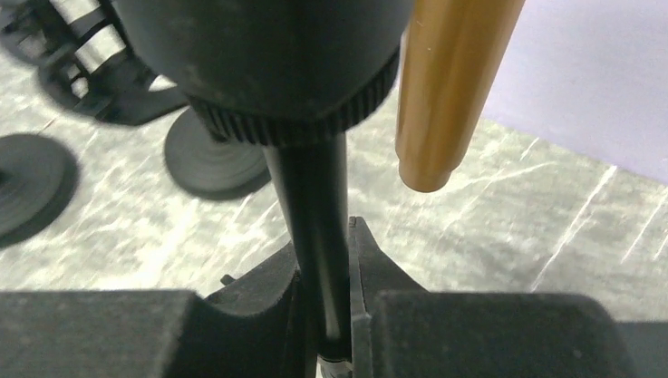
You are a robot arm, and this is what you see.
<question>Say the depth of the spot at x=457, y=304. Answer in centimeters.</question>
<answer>3.3 cm.</answer>
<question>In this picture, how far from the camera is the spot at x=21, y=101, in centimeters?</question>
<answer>40.9 cm.</answer>
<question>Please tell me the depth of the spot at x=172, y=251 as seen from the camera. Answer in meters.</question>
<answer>0.323 m.</answer>
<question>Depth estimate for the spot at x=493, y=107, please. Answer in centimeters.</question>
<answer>35.5 cm.</answer>
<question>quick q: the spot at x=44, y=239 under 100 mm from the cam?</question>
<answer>No.</answer>
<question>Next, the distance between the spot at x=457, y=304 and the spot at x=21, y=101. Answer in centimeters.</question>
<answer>51.0 cm.</answer>
